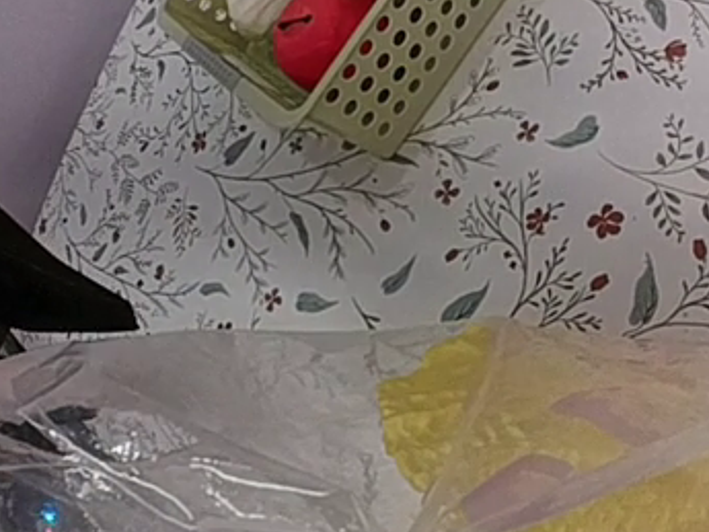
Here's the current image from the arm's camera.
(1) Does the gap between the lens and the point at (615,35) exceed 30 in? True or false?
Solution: false
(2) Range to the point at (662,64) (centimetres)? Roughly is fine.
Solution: ~31 cm
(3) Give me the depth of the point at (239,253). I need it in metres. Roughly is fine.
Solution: ~0.47 m
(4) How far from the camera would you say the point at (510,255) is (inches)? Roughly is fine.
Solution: ~13 in
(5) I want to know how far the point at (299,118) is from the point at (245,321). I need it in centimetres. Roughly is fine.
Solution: ~16 cm
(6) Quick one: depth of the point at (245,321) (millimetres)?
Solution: ~447 mm
